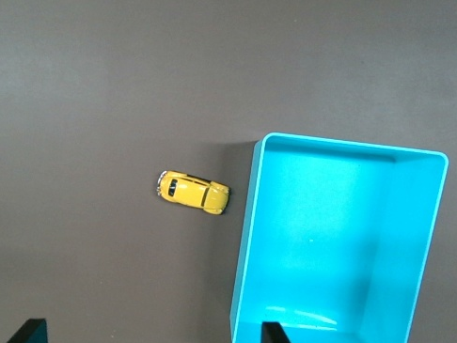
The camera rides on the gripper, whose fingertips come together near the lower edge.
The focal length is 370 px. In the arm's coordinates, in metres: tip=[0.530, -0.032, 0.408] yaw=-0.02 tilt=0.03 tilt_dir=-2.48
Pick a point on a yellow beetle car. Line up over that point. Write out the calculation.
Yellow beetle car: at (186, 190)
Spot straight below the gripper: (177, 202)
Gap right in the picture ≈ 0.014 m
Gap up in the picture ≈ 0.018 m
Picture right, in the arm's axes = (cos(yaw), sin(yaw)) = (cos(-0.02), sin(-0.02)) = (1.000, -0.020)
Picture up, in the arm's axes = (-sin(yaw), cos(yaw)) = (0.020, 1.000)
Move = gap right · picture right + gap up · picture up = 0.014 · (1.000, -0.020) + 0.018 · (0.020, 1.000) = (0.014, 0.018) m
Goal = tip + move = (0.530, -0.032) + (0.014, 0.018) = (0.544, -0.014) m
Length of the move = √(0.014² + 0.018²) = 0.023 m
Lined up already (within 0.02 m)? 0.023 ≥ 0.02, so no
